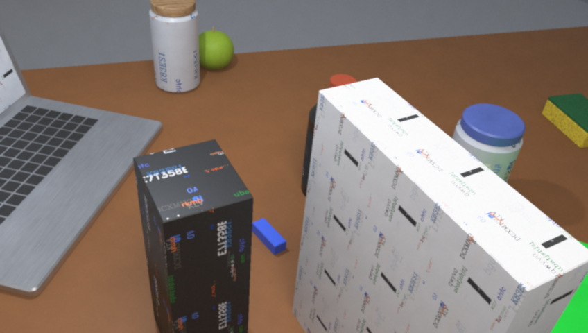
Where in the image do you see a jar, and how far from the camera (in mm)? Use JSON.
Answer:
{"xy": [175, 44], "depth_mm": 817}

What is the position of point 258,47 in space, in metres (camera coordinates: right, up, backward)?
(-0.176, 0.597, -2.763)

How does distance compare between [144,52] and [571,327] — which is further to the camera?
[144,52]

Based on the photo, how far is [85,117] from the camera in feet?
2.569

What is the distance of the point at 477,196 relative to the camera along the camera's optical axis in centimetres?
32.1

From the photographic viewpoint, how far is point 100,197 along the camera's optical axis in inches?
25.94

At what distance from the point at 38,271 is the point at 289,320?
263 millimetres

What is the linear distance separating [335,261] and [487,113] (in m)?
0.312

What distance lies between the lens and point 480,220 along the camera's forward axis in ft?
0.999

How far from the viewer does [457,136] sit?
649mm

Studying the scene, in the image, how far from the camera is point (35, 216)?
0.626m

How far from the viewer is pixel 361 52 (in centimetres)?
103.7

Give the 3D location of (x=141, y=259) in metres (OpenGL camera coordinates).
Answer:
(-0.167, -0.102, -0.604)

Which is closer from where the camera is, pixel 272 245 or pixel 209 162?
pixel 209 162

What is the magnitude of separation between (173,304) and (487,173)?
9.93 inches

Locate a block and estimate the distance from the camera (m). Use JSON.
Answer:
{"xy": [269, 236], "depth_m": 0.626}

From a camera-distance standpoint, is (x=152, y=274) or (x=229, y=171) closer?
(x=229, y=171)

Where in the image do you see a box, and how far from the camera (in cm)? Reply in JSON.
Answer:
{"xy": [196, 238], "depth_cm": 39.5}

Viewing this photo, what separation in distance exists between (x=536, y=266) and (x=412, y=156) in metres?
0.100

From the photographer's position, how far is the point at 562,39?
115.6cm
